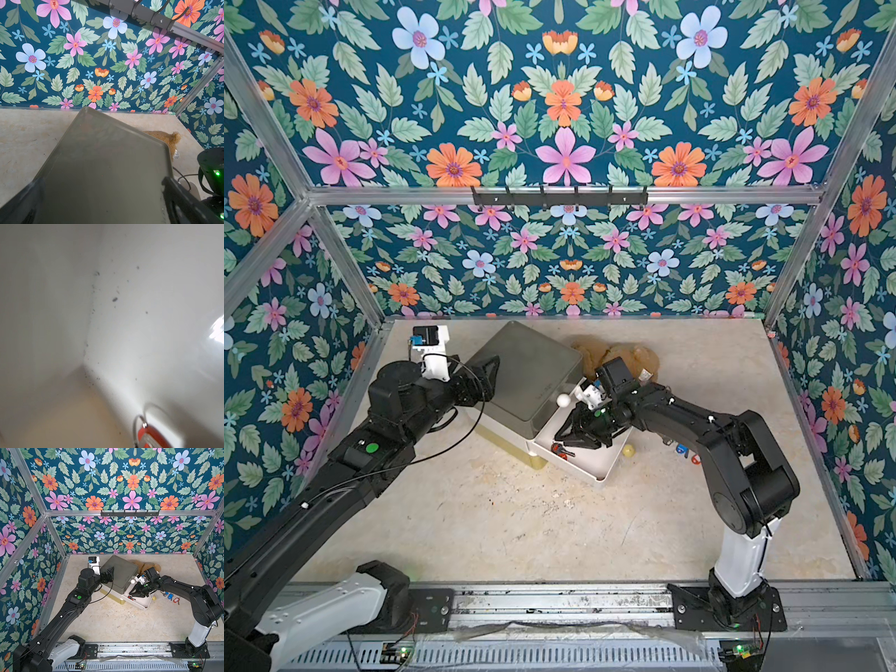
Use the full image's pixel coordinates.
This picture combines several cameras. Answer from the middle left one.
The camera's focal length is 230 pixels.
Prompt: Judge whether the point at 127,442 lies more than 8.6 cm away from the camera.
Response: Yes

Prompt: Give the 3D distance separating the point at 127,442 and the point at 173,434.
Response: About 4.7 cm

Prompt: Quick one: depth of the point at 140,417?
Response: About 11.3 cm

Prompt: Report the depth value at the point at 190,416.
Response: About 8.2 cm

Prompt: Compute the depth of the point at 178,281 in camera coordinates.
Response: About 6.3 cm

Prompt: Let me know how far beyond the point at 197,326 the point at 173,434 sits along the viewing direction.
Response: About 3.0 cm

